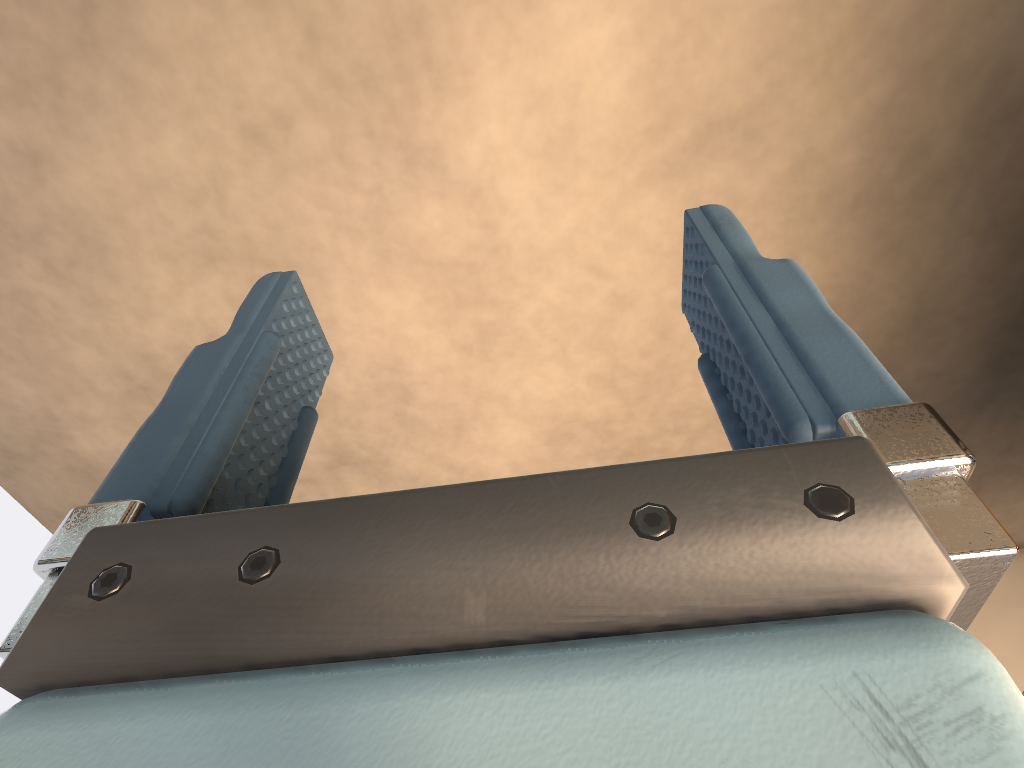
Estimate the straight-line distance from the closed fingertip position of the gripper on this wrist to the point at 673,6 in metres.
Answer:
0.959

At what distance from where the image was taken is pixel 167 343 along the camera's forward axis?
4.182 feet

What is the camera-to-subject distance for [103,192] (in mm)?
1063

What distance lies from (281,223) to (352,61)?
0.325 meters

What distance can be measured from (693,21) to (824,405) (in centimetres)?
102.6

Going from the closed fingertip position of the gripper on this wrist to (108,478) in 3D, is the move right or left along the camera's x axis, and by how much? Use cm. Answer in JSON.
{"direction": "left", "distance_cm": 6.1}

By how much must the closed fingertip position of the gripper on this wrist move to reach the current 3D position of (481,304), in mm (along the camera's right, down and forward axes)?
(-59, -141, 1074)

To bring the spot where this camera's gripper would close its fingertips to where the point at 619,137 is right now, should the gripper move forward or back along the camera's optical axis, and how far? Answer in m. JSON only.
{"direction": "forward", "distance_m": 0.865}

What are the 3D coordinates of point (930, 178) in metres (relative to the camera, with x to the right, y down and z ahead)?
(0.761, -0.374, 1.071)

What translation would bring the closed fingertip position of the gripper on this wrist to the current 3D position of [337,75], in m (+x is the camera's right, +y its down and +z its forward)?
(-0.277, -0.472, 0.797)

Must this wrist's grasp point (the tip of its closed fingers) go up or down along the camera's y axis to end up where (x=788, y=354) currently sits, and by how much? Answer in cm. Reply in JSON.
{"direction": "down", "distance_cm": 2.0}

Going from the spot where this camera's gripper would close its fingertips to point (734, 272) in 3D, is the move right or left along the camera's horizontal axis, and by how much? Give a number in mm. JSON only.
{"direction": "right", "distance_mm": 48}

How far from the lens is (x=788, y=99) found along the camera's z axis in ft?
3.223

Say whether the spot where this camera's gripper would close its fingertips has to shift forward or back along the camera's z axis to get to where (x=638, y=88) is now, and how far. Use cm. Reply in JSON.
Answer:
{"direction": "forward", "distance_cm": 81.6}

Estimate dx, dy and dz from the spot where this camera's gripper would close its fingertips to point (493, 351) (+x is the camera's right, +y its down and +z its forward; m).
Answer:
(-0.036, -0.047, 1.151)

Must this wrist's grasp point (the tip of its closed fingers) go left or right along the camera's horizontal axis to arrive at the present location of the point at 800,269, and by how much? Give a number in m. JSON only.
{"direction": "right", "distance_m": 0.059}

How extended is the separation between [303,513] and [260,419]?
0.188 ft

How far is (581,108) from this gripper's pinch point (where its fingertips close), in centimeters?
95.0

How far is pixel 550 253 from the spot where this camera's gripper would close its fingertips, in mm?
1032

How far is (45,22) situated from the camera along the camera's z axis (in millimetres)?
896
